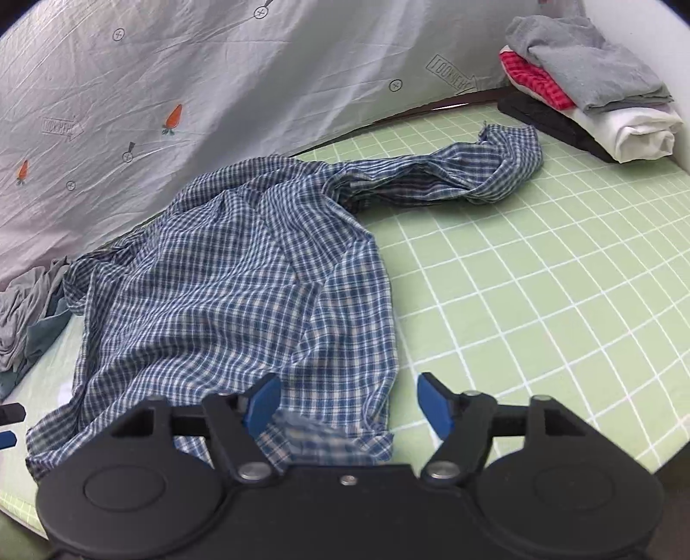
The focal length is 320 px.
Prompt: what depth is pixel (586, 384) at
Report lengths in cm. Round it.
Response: 18

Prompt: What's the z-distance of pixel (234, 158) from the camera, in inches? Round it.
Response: 23

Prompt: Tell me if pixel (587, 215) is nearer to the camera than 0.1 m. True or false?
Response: false

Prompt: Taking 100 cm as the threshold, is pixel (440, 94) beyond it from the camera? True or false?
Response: false

